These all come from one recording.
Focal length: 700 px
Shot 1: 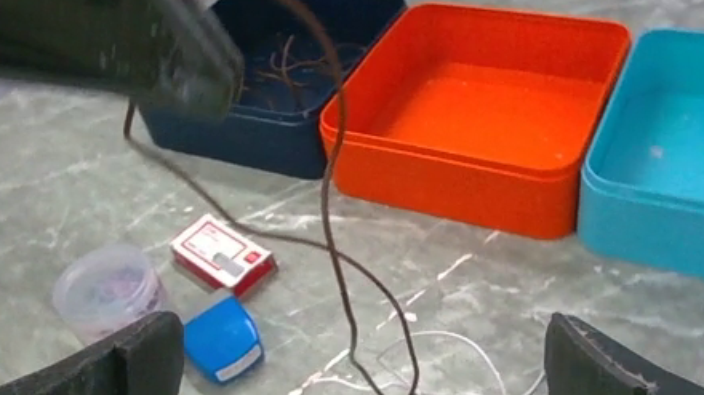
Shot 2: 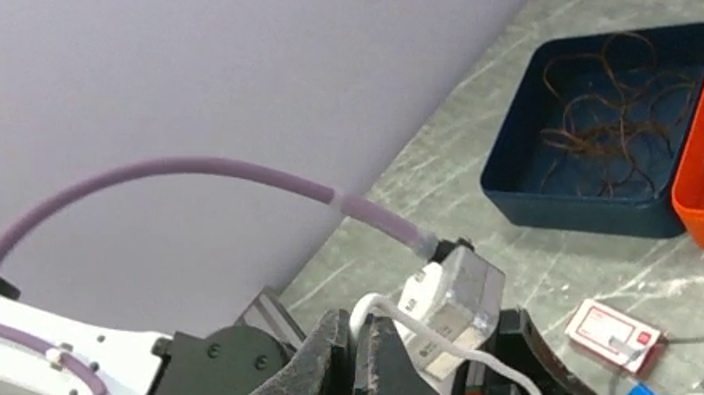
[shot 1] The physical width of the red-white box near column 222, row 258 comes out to 41 millimeters.
